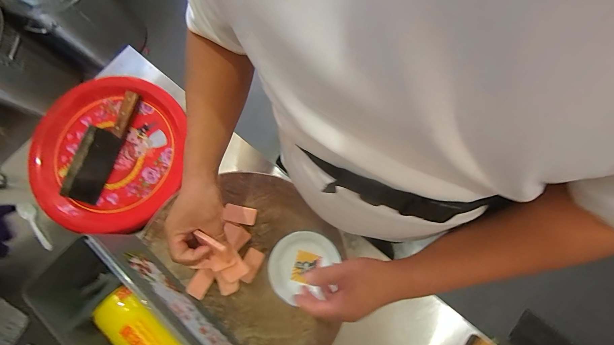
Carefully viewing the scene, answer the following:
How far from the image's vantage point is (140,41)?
1978 mm

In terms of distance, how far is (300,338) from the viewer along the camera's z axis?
1.619ft

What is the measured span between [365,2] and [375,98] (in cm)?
6.6

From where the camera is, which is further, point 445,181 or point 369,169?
point 369,169

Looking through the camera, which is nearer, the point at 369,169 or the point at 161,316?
the point at 369,169

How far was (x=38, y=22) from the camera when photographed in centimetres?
119.7

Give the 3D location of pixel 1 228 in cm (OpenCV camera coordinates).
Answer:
(-69.3, 12.8, 60.6)

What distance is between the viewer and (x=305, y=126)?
0.27 metres

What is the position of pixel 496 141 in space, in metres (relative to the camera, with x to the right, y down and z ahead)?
(0.134, -0.022, 0.189)

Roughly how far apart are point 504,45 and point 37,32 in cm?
177.9

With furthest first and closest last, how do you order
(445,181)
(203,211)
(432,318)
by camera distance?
(432,318) → (203,211) → (445,181)

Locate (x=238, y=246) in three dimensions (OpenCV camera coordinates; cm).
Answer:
(-13.4, 14.4, 51.9)

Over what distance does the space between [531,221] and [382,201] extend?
0.17 meters

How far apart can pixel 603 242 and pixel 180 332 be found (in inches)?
21.41

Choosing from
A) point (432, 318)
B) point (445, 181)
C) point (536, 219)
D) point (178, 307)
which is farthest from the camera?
point (432, 318)

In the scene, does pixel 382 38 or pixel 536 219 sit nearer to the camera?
pixel 382 38

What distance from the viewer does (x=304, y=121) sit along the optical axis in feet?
0.87

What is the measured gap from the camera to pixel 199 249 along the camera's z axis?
0.38 metres

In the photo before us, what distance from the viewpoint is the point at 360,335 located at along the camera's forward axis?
631 millimetres

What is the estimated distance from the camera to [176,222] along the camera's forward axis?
0.37 meters

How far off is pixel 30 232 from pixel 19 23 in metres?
1.15

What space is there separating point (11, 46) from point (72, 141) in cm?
98.7

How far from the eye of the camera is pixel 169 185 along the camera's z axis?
635 millimetres
